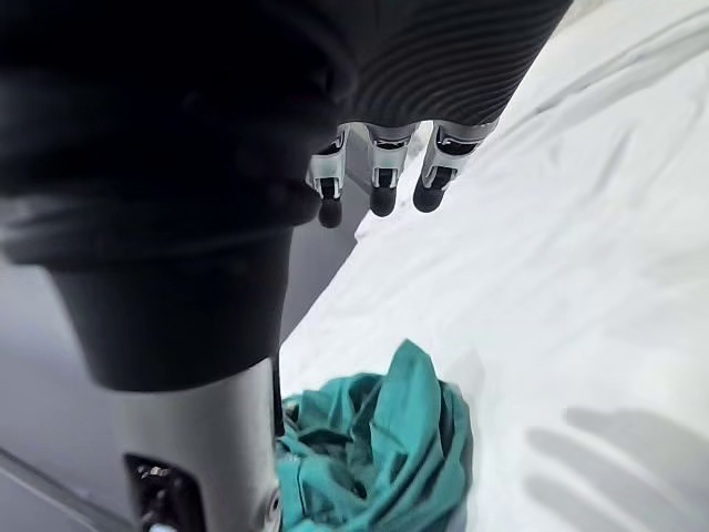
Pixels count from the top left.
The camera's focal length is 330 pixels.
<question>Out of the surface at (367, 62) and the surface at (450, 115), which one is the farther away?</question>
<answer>surface at (450, 115)</answer>
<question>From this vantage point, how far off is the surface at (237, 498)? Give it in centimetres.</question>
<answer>7.1</answer>
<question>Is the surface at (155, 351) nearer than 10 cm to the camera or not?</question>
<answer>Yes.</answer>
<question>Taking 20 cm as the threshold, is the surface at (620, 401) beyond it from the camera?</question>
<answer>No.</answer>
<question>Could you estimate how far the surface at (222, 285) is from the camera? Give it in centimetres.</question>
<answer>6.0</answer>
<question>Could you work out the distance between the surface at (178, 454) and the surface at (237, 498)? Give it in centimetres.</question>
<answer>1.7</answer>
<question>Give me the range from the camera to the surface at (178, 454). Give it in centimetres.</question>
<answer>6.5</answer>
